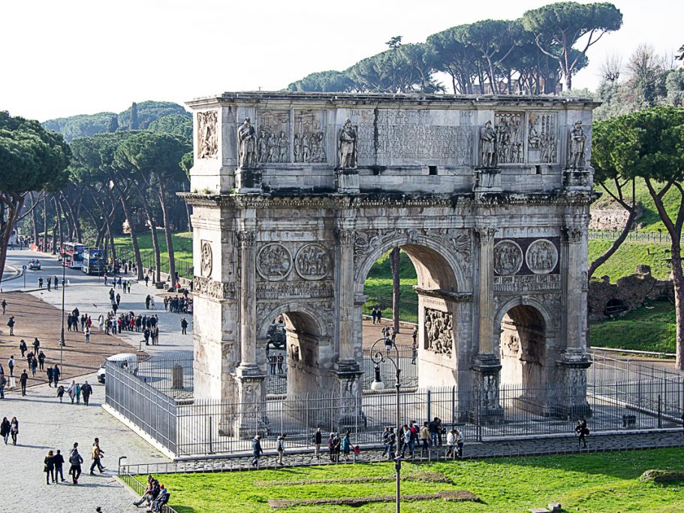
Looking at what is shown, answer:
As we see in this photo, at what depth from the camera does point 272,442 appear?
42.2 m

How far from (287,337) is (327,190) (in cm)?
680

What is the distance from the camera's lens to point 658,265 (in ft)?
243

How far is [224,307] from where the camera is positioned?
42930 mm

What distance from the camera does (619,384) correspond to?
4654 cm

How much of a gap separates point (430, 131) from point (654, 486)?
15.5m

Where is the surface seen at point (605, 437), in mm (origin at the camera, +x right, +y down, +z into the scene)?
(9804, 6732, 44566)

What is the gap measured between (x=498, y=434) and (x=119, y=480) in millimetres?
14335

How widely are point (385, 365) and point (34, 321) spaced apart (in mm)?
28330

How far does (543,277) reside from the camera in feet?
154

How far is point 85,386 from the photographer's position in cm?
4999

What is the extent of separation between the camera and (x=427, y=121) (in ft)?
148

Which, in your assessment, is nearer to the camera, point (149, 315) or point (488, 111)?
point (488, 111)

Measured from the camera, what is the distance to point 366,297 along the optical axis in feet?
150

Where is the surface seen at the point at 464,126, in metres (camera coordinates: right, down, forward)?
(4.66, -4.95, 45.61)

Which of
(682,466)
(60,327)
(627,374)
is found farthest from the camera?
(60,327)

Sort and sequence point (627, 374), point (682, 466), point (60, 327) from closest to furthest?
point (682, 466) < point (627, 374) < point (60, 327)

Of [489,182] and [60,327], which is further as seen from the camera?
[60,327]

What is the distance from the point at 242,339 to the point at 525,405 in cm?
1245

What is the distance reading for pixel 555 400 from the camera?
4708 centimetres

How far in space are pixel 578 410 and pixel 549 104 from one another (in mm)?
11927

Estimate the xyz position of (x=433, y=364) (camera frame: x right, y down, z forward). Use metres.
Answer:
(3.69, 4.36, 48.26)

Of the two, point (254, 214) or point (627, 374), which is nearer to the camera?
point (254, 214)
